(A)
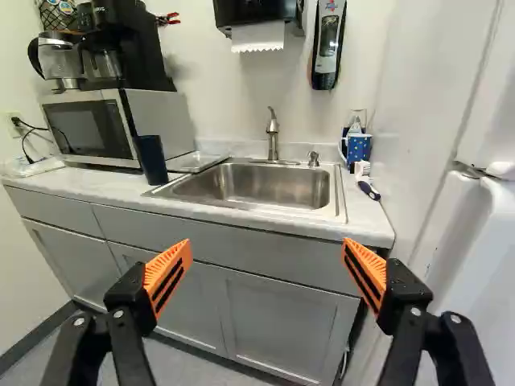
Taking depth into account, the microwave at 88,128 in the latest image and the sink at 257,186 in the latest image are 74.0 cm apart.
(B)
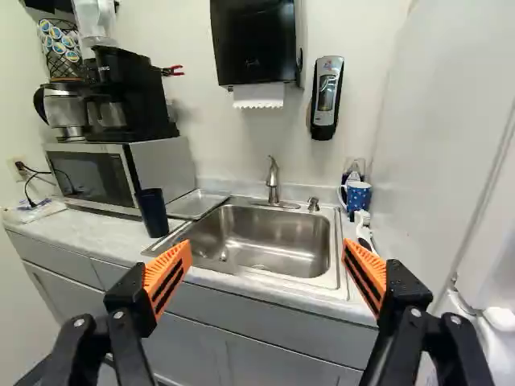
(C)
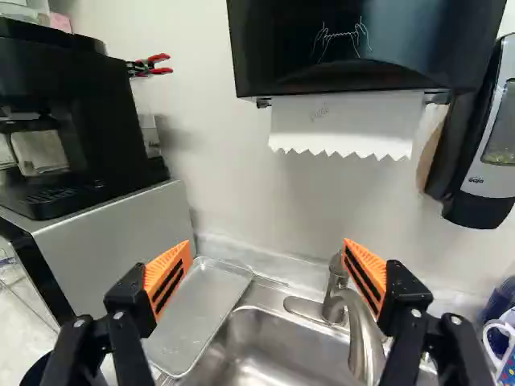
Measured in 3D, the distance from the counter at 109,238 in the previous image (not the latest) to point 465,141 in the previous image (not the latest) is 96.6 cm.
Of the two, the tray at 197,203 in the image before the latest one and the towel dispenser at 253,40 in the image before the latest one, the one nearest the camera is the towel dispenser.
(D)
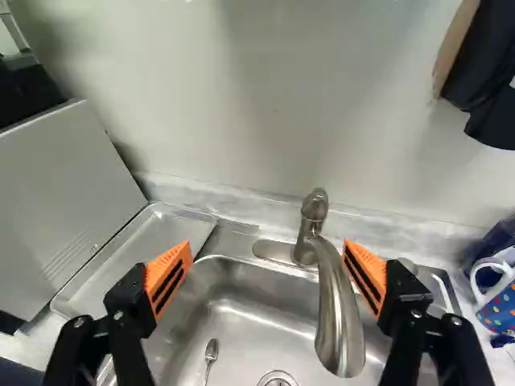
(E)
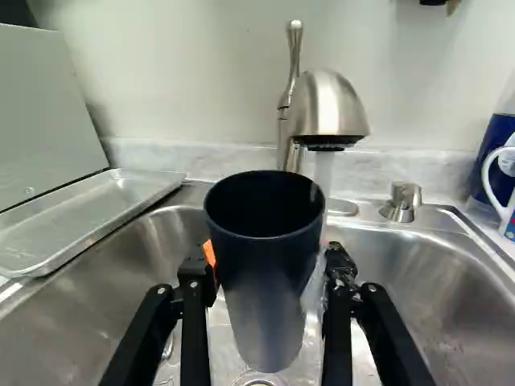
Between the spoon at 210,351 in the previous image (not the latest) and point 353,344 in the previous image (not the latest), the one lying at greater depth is the spoon at 210,351 in the previous image (not the latest).
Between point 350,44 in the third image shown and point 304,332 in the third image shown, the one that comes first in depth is point 350,44 in the third image shown.
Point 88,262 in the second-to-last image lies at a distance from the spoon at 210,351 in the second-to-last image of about 36.7 cm.
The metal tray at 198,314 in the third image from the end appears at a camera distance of 50.6 cm.
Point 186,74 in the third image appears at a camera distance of 51.7 cm.
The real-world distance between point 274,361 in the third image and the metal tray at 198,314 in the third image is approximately 25.6 cm.
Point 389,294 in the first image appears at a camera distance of 11.2 cm.
